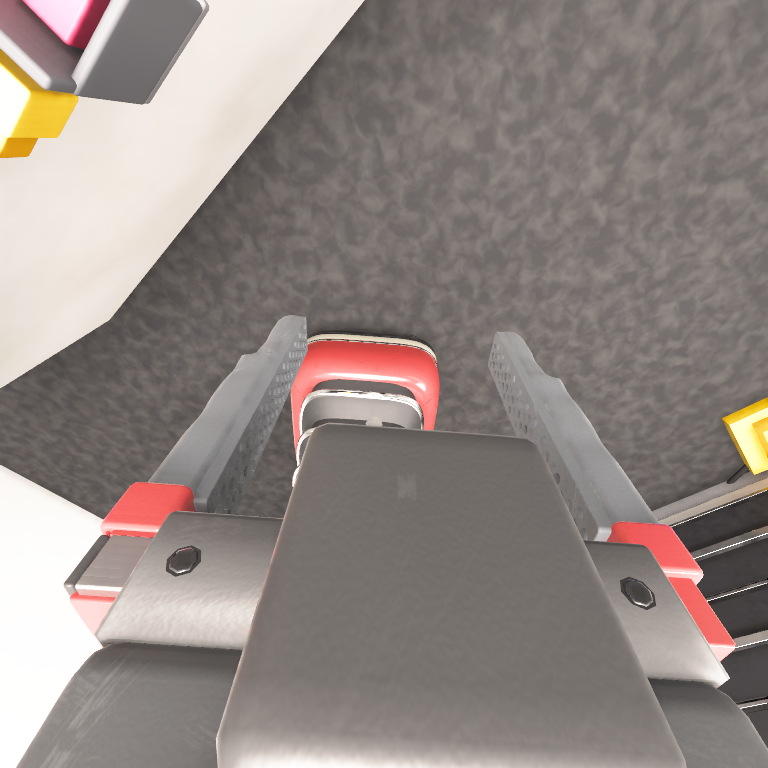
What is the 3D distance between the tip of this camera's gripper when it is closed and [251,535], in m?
0.12

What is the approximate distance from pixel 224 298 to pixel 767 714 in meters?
1.97

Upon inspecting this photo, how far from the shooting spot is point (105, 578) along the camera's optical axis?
6.1cm

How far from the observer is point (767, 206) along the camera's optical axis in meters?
1.00

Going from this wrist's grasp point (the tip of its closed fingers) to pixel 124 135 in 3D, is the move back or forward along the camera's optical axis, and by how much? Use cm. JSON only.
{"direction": "forward", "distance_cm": 30.8}

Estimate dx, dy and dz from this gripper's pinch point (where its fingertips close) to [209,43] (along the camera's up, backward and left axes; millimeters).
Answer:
(399, -299, 221)

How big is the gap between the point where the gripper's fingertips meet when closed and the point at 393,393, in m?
0.88

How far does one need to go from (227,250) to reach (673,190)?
1.22 metres

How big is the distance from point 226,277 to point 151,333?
35.2 centimetres

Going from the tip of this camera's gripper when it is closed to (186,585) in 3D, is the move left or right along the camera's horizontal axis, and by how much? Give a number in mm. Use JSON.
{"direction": "left", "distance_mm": 34}

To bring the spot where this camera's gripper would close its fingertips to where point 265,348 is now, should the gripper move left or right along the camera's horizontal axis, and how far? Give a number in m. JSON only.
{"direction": "left", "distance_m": 0.049}

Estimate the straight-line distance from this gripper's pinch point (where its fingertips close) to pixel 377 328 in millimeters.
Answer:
1073

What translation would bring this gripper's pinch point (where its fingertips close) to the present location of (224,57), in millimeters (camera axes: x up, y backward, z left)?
(427, -352, 225)

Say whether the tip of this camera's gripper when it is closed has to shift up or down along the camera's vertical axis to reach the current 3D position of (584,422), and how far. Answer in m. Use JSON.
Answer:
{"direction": "down", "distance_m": 0.030}

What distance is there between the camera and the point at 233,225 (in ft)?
3.51

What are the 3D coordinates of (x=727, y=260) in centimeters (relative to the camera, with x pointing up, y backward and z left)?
(35.1, -108.0, -97.6)

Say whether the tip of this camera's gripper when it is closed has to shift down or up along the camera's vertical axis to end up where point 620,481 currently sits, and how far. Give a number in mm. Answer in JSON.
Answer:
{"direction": "down", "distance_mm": 42}

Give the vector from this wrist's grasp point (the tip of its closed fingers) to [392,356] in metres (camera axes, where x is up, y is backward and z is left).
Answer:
(0.060, -0.925, -0.018)

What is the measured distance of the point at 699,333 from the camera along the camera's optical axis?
120.2 centimetres

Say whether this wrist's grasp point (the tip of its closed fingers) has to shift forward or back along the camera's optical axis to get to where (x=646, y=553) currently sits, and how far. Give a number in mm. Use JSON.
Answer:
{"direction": "back", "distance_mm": 105}
